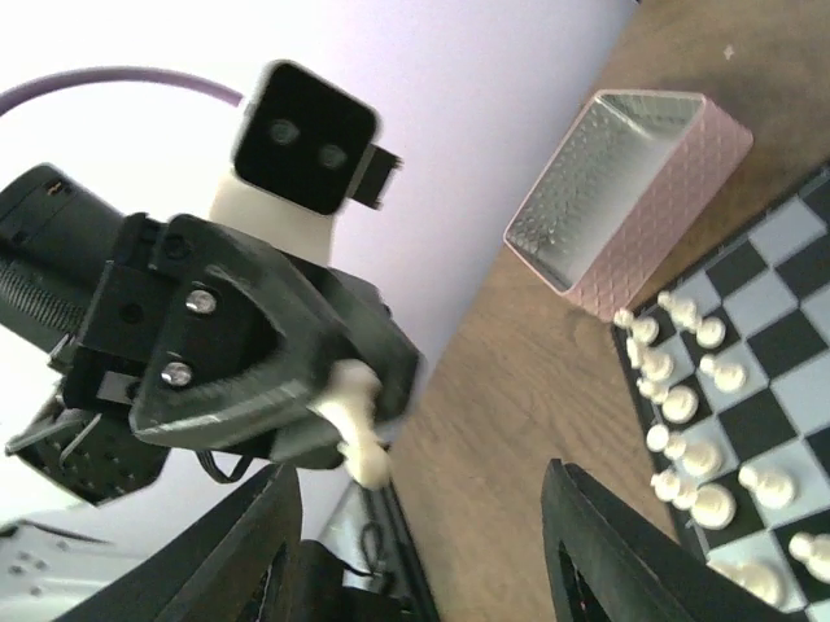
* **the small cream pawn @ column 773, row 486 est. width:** 1.6 cm
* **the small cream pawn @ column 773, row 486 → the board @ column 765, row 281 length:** 11.5 cm
